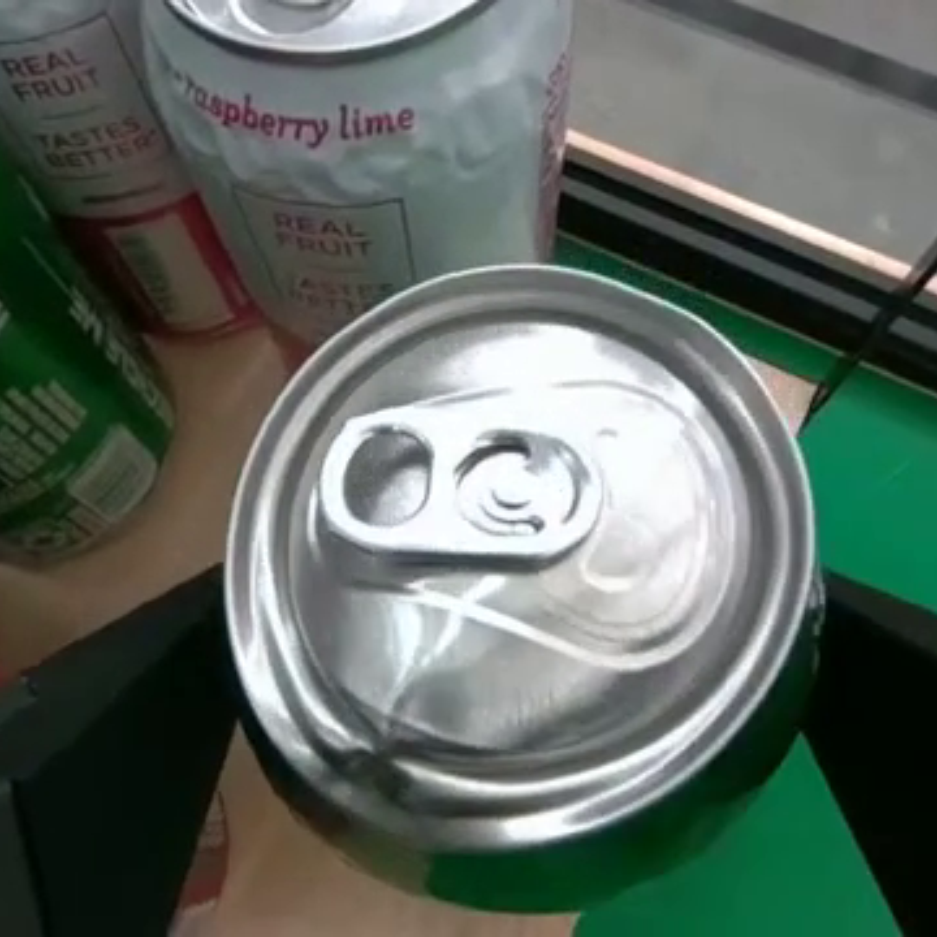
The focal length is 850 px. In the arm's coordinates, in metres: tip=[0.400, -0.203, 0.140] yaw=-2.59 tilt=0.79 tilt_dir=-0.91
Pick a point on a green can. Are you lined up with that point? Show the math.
Green can: at (519, 662)
Spot straight below the gripper: (530, 609)
Offset right in the image ≈ -0.001 m
Offset up in the image ≈ -0.013 m
Image right, in the arm's axes = (cos(yaw), sin(yaw)) = (cos(-2.59), sin(-2.59)) = (-0.852, -0.524)
Image up, in the arm's axes = (-sin(yaw), cos(yaw)) = (0.524, -0.852)
Move = offset right × image right + offset up × image up = -0.001 × (-0.852, -0.524) + (-0.013) × (0.524, -0.852) = (-0.006, 0.012) m
Target = tip + move = (0.400, -0.203) + (-0.006, 0.012) = (0.394, -0.191) m
Distance to move = √((-0.006)² + 0.012²) = 0.013 m
Lined up (within 0.02 m)? 0.013 < 0.02, so yes
